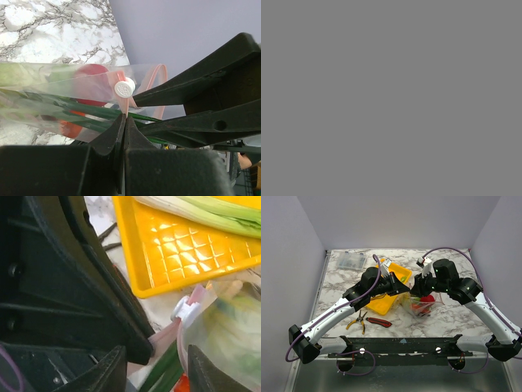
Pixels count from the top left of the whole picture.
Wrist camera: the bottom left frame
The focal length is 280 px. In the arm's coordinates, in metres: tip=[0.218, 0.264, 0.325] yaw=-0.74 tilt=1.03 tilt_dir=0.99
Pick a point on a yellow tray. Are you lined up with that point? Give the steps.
Yellow tray: pixel (154, 277)
Where the gripper would land if lowered vertically: (161, 350)
Error right in the image ≈ -0.100 m
Error up in the image ≈ 0.128 m
Image right, in the arm's axes = (cos(yaw), sin(yaw)) = (cos(-0.74), sin(-0.74)) = (0.738, -0.674)
Image up, in the arm's axes = (-sin(yaw), cos(yaw)) = (0.674, 0.738)
Move = error right × image right + error up × image up = -0.100 × (0.738, -0.674) + 0.128 × (0.674, 0.738) = (0.012, 0.162) m
Target = tip + move = (0.218, 0.264) + (0.012, 0.162) = (0.230, 0.426) m
Distance to move = √(0.012² + 0.162²) = 0.162 m
Lined up (within 0.02 m)? 0.162 ≥ 0.02, so no
